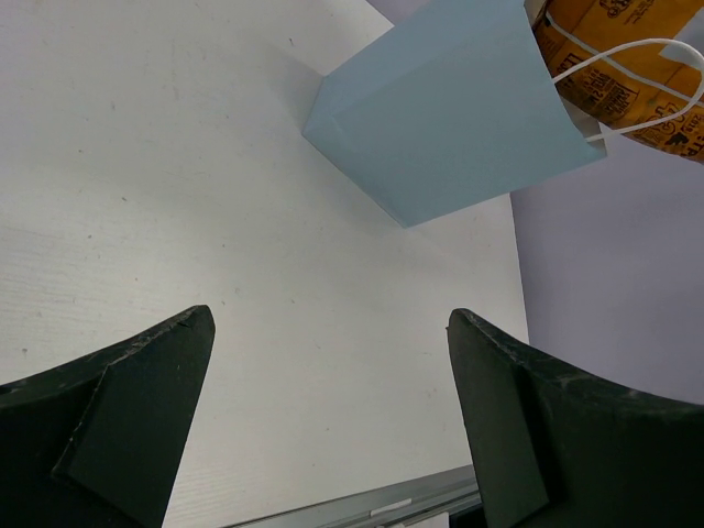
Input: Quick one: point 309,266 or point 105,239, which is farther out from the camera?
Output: point 309,266
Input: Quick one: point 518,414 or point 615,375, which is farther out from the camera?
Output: point 615,375
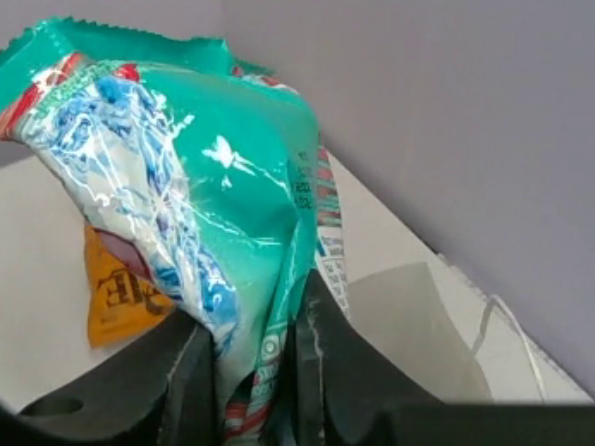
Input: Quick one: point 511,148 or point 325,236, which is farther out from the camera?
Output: point 511,148
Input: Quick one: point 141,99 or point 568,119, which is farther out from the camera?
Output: point 568,119
